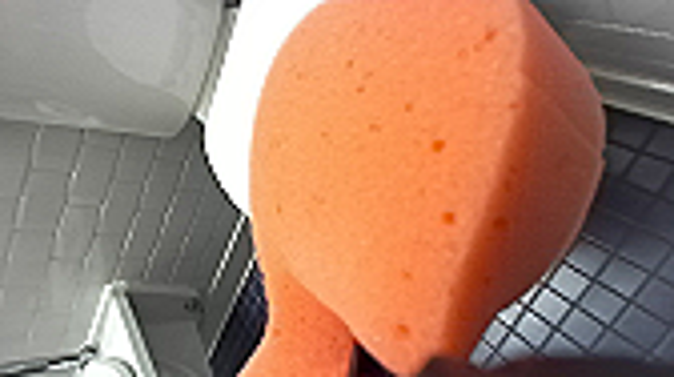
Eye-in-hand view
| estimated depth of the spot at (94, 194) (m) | 0.82 |
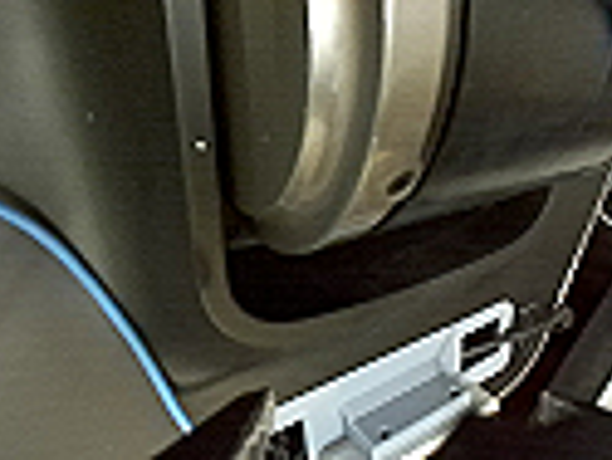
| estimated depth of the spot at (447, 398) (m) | 0.24 |
